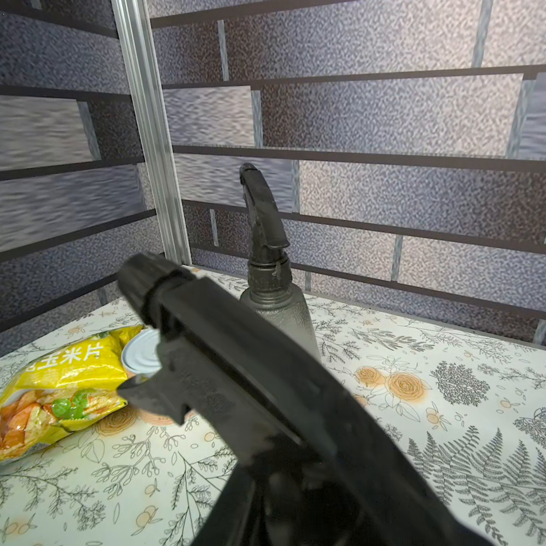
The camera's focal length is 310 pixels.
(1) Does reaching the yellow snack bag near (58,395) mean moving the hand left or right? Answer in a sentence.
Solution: Relative to the gripper, the yellow snack bag near (58,395) is on the left.
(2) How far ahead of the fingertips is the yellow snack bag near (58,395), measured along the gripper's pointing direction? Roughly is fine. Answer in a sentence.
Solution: Counting only the direction the gripper points, the yellow snack bag near (58,395) is ahead of the jaw tips by 5 inches.
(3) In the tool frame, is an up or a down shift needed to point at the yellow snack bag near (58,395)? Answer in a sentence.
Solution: For pointing at the yellow snack bag near (58,395), the required vertical shift in the gripper frame is down.
